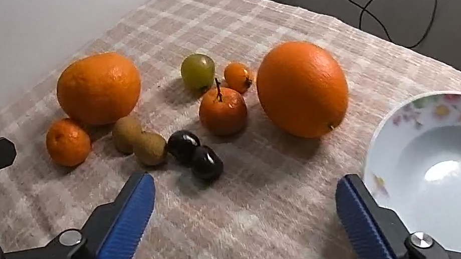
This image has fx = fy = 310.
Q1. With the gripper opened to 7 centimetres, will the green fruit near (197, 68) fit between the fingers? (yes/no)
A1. yes

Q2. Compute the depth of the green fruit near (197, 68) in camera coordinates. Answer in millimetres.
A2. ~270 millimetres

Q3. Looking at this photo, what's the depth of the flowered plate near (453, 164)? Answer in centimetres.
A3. ~19.4 centimetres

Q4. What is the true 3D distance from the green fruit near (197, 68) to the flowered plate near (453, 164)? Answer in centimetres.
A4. ~23.0 centimetres

